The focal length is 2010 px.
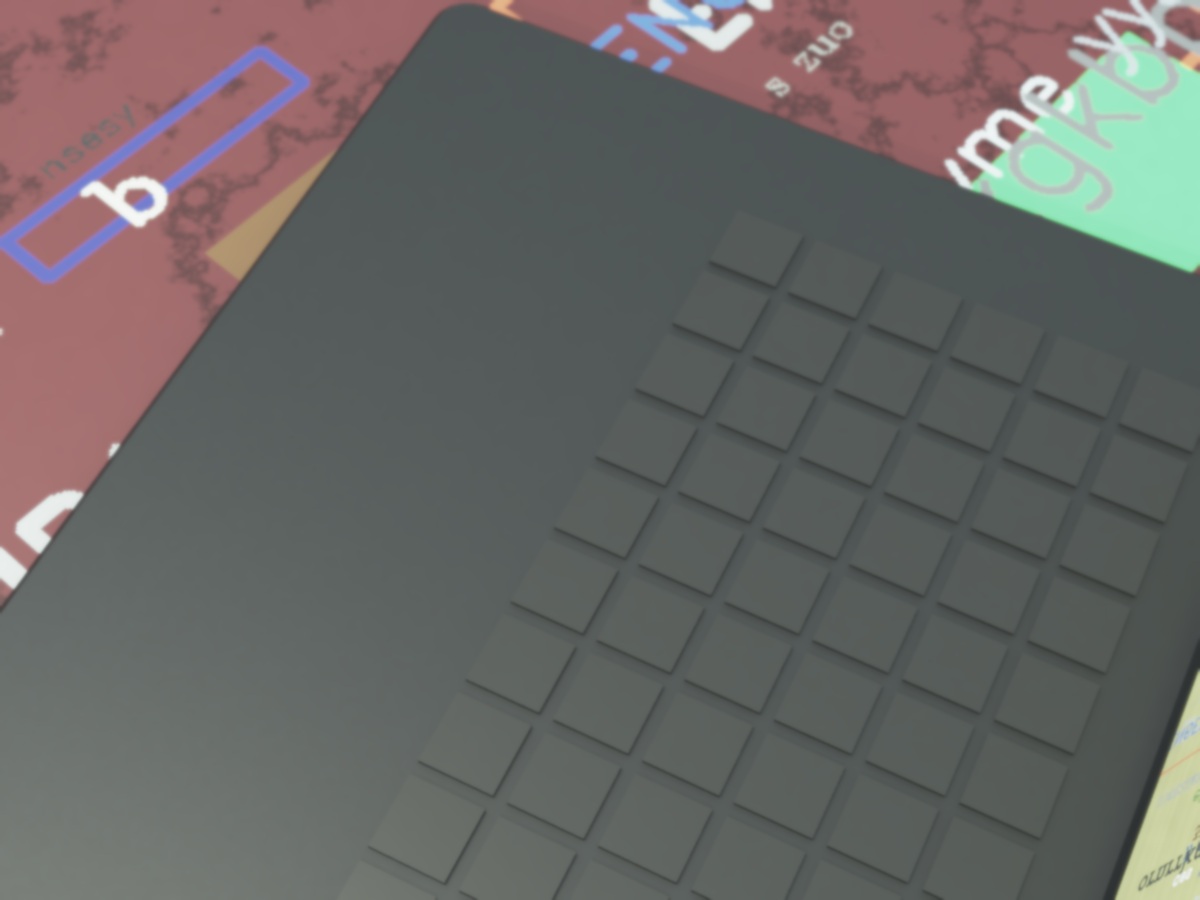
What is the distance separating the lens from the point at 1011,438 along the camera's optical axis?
1.384 feet

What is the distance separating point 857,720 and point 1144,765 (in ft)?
0.181

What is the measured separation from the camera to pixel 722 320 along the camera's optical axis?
43.5cm

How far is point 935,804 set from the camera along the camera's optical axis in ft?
1.240

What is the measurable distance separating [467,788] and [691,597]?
2.34 inches

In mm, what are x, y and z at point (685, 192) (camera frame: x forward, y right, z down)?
(456, 19, -58)

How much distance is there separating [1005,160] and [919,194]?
0.111 feet

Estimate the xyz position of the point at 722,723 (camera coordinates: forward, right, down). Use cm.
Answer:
(38.5, 2.3, 5.2)

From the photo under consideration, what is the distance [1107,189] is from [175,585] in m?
0.234

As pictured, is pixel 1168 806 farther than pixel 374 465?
No

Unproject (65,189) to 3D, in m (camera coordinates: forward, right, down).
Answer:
(0.468, -0.125, -0.061)

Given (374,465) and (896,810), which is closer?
(896,810)

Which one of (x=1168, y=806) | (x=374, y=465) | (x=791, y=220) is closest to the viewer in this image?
(x=1168, y=806)

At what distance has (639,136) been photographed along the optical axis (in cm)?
46.4

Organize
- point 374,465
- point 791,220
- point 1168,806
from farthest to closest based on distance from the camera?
point 791,220, point 374,465, point 1168,806

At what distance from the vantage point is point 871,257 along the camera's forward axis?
0.447 metres

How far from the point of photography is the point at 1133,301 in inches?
17.37

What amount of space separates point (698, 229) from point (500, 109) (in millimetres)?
57

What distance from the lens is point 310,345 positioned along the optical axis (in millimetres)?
431

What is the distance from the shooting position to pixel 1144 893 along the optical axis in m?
0.346

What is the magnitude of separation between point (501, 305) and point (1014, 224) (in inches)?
4.62

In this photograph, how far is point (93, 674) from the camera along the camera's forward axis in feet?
1.277
